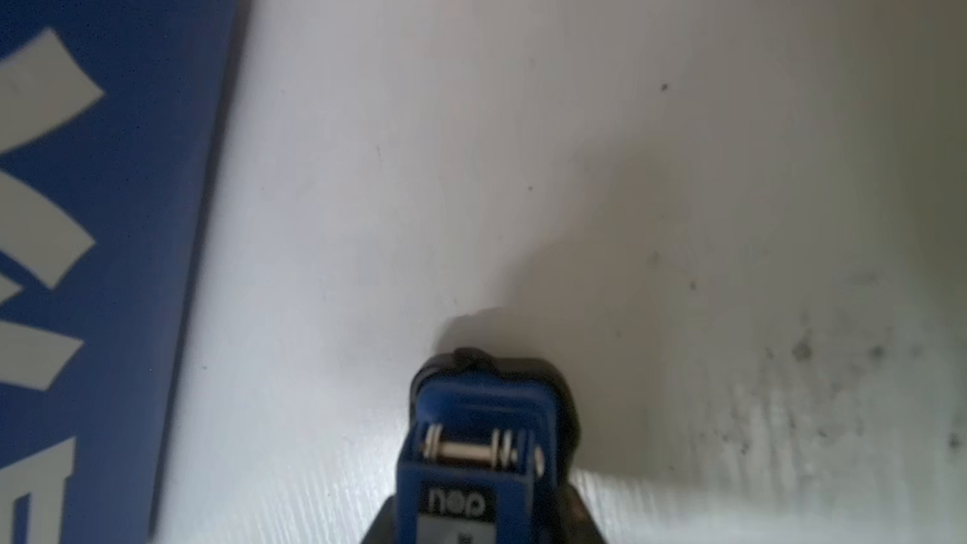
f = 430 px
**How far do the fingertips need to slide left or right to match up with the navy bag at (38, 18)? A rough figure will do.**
76 mm left

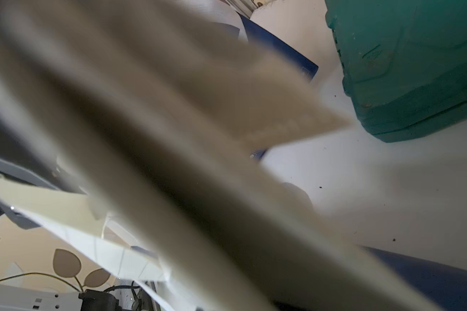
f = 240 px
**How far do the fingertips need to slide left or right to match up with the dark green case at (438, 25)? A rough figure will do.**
181 mm right

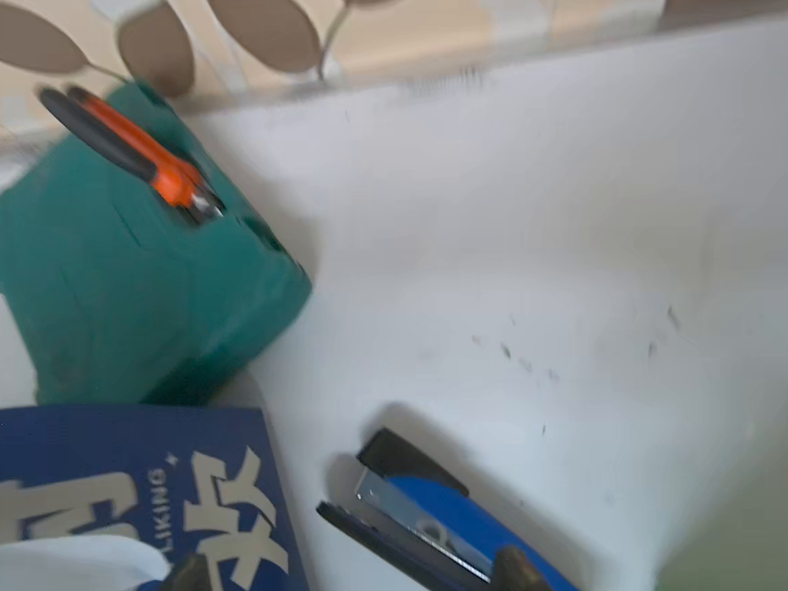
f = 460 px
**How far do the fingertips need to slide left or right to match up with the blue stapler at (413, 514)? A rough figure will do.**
40 mm right

